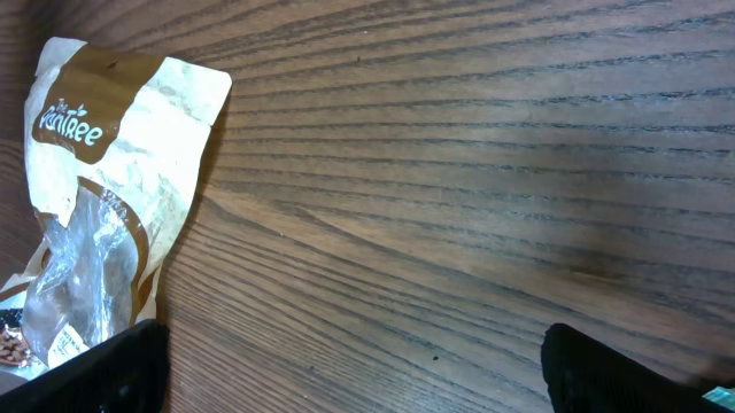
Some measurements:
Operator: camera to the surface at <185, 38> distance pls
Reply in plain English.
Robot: The camera is separated from the surface at <185, 38> by 19.5 centimeters.
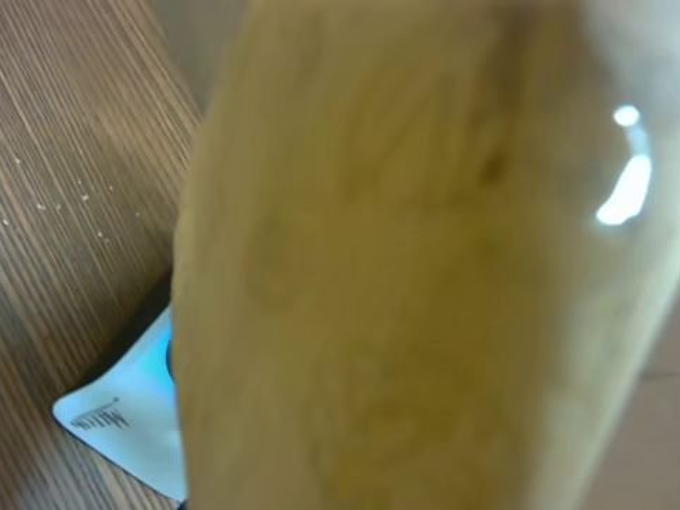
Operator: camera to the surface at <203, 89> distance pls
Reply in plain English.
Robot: The camera is separated from the surface at <203, 89> by 32.0 centimeters.
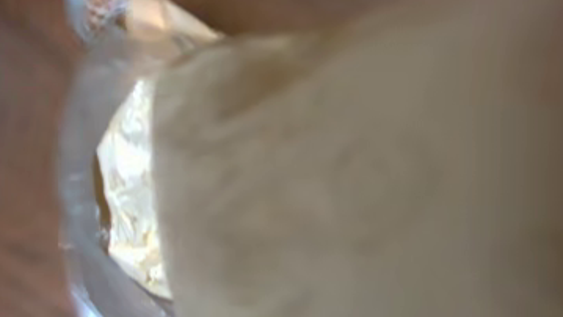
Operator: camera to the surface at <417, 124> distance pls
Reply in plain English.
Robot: The camera is separated from the surface at <417, 124> by 18.1 centimeters.
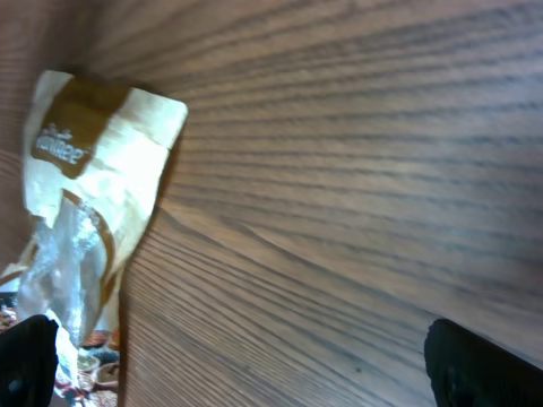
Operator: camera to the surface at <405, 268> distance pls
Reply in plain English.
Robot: The camera is separated from the surface at <405, 268> by 14.1 centimeters.
